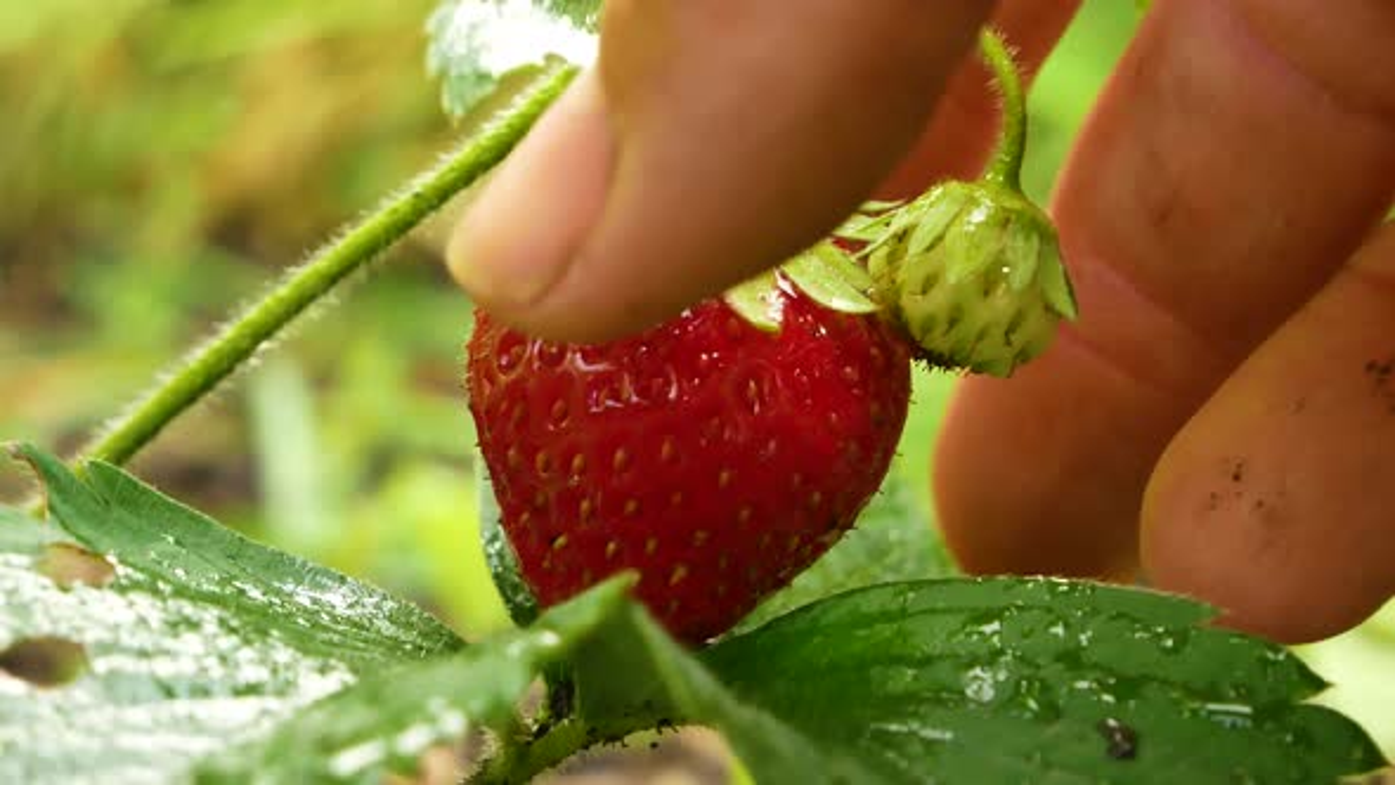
Prompt: how wide would u say the red strawberry near (686, 450) is
Report lengths in millimetres.
Response: 26 millimeters

Prompt: Could you estimate how far the green leaf near (235, 566) is from the camera in millimetres?
Response: 160 millimeters

